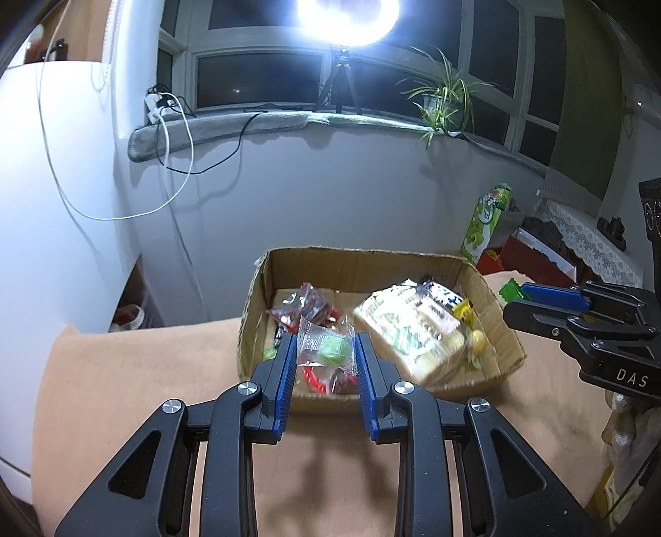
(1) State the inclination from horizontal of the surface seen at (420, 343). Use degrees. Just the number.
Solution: 10
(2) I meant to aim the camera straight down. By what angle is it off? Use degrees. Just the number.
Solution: 54
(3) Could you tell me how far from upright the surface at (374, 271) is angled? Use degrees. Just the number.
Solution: 7
